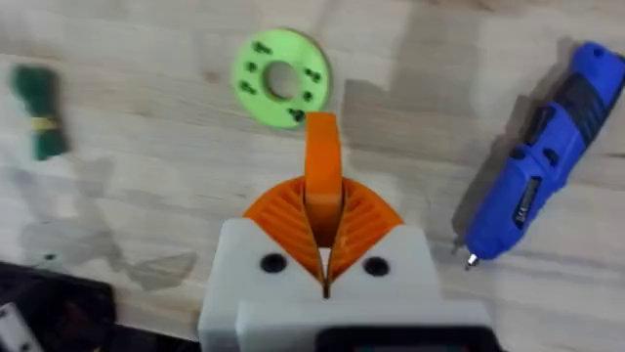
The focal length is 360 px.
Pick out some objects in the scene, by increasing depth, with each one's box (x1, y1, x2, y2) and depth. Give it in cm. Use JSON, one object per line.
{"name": "blue electric screwdriver", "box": [465, 42, 625, 270], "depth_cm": 29.7}
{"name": "green plastic disc", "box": [232, 28, 331, 128], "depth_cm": 32.7}
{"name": "green wire bundle", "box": [12, 65, 67, 160], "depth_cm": 37.2}

